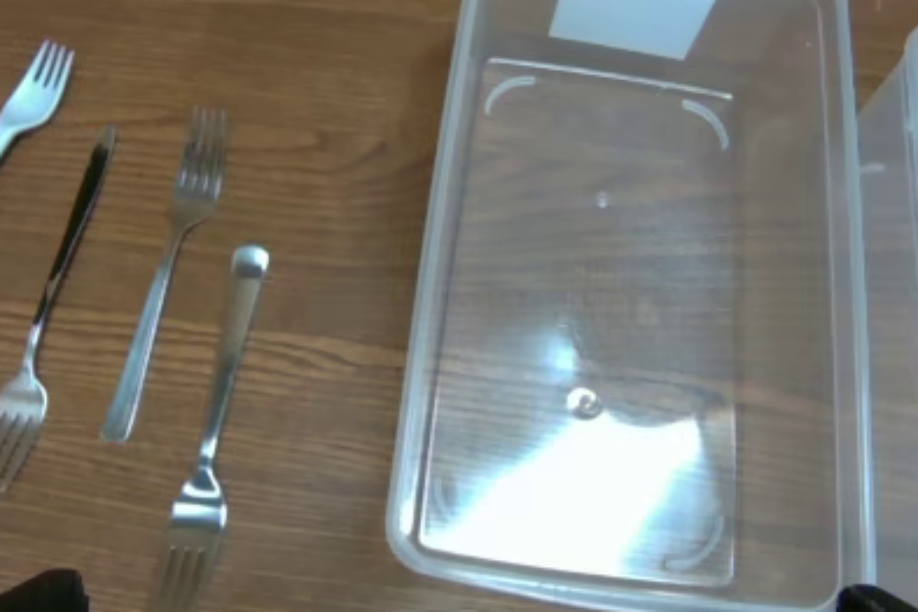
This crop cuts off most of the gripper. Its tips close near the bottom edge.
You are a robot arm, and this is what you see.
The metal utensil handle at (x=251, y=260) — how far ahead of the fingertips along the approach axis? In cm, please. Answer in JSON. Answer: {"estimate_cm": 31}
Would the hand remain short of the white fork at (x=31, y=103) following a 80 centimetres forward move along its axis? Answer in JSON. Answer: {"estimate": false}
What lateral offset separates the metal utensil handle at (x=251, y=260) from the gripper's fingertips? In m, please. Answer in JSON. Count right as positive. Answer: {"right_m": -0.11}
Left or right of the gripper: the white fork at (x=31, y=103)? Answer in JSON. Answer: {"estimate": "left"}
